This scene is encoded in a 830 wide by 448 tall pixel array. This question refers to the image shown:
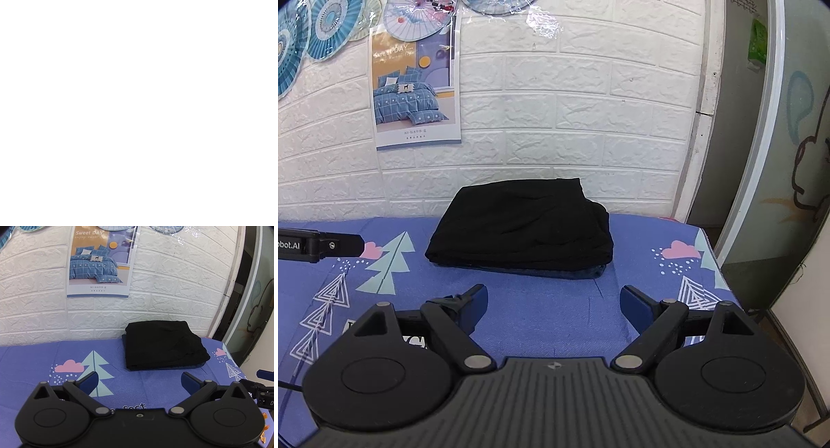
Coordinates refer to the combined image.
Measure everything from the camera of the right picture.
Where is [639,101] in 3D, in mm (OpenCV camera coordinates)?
(166, -239, 446)

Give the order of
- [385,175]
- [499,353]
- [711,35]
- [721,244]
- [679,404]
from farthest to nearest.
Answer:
[721,244] > [385,175] > [711,35] > [499,353] > [679,404]

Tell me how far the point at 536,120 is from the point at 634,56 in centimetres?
23.0

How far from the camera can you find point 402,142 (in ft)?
1.49

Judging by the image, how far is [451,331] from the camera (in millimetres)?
68

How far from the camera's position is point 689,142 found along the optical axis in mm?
495

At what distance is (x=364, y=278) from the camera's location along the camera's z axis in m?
0.36

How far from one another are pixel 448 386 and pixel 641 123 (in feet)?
1.74

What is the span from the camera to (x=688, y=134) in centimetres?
48.5

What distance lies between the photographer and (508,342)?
11.73 inches

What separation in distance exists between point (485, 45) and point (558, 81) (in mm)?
153

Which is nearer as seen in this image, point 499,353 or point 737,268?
point 499,353

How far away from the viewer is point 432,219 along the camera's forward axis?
1.650 ft

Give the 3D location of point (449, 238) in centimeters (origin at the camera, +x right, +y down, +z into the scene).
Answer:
(-16.6, 2.3, 38.1)

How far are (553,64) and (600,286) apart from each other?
1.279 feet

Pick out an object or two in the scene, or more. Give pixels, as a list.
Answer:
- glass door (788, 154)

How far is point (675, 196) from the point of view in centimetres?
57.0

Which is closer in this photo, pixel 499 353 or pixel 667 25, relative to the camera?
pixel 499 353
